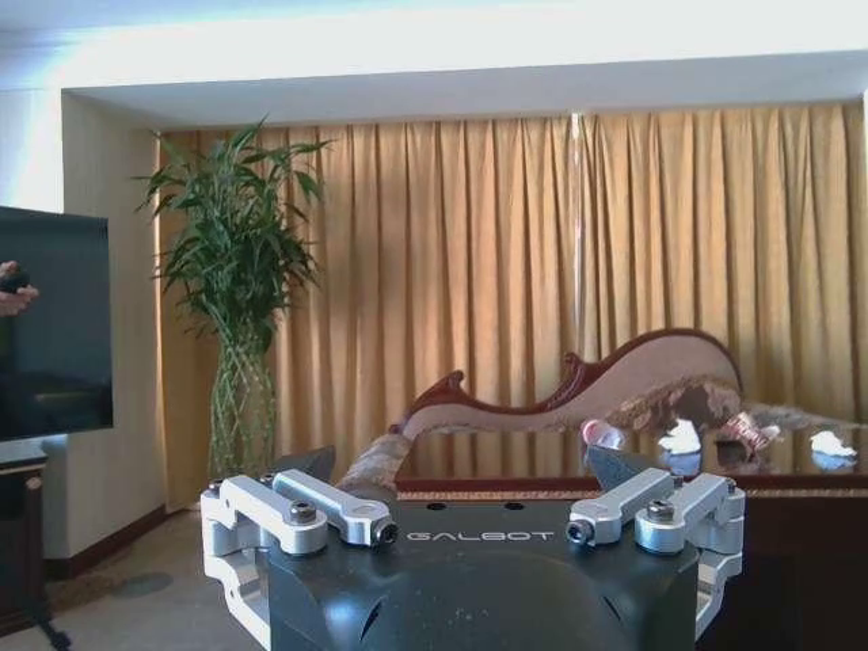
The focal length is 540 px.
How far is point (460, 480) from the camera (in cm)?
102.8
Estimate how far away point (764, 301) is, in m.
3.133
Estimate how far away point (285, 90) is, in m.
2.575
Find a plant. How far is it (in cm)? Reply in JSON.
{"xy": [239, 258], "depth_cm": 242.6}
